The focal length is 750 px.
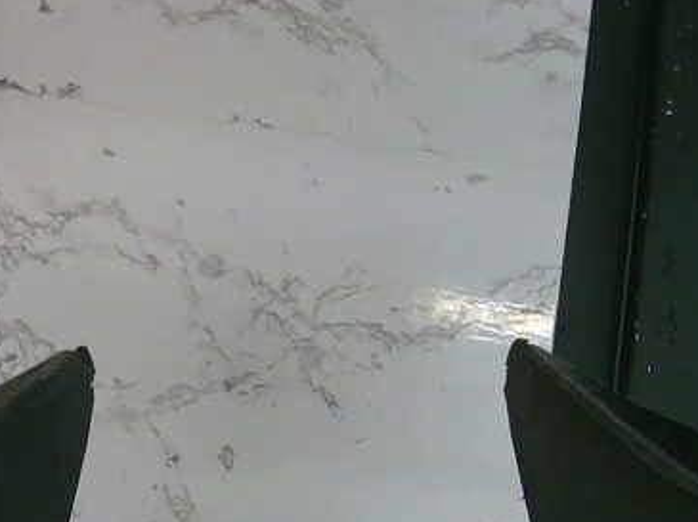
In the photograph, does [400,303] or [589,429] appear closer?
[589,429]

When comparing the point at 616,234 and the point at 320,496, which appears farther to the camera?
the point at 616,234

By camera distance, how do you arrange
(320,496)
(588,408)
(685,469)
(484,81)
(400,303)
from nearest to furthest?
(685,469)
(588,408)
(320,496)
(400,303)
(484,81)

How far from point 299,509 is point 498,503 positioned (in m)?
0.089

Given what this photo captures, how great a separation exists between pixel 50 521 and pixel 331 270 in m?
0.252

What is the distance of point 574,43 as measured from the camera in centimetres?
40.1

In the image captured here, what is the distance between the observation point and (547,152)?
1.257 ft

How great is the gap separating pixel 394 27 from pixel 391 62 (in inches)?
0.83

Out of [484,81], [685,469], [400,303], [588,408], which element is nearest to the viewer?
[685,469]

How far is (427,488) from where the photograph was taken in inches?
13.28

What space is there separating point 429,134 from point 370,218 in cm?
5.5

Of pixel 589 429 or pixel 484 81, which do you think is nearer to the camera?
pixel 589 429

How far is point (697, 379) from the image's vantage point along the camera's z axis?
1.134 ft

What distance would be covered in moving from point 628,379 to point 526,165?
11.4cm

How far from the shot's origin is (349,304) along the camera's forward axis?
36.3cm

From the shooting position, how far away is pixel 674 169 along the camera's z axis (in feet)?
1.238

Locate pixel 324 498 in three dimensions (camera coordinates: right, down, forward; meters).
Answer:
(-0.011, 0.107, 0.337)

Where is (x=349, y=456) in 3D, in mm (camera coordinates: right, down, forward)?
(0, 89, 342)

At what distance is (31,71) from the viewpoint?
406 millimetres

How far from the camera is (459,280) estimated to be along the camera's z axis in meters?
0.365

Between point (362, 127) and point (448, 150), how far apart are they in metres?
0.046

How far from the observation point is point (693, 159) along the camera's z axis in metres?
0.378

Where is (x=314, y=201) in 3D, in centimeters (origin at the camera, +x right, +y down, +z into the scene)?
(-1.8, -3.0, 37.9)
